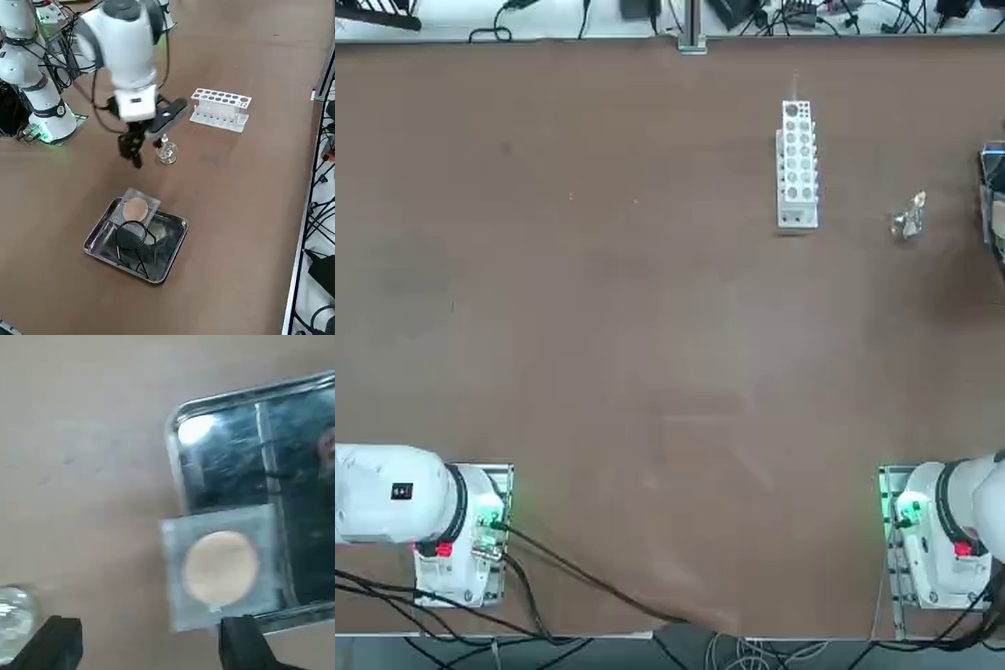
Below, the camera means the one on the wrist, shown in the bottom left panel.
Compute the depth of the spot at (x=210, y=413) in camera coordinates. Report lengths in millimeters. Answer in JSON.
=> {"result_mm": 351}
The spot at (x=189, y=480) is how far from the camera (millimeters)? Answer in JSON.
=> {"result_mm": 361}
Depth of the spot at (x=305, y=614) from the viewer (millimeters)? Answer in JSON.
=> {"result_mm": 372}
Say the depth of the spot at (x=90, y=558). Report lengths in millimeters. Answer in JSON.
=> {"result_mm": 376}
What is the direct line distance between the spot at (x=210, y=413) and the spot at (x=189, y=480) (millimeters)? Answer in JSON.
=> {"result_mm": 73}
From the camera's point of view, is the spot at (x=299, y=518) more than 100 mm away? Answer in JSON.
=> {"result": true}
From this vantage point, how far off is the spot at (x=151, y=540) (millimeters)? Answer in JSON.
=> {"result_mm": 372}
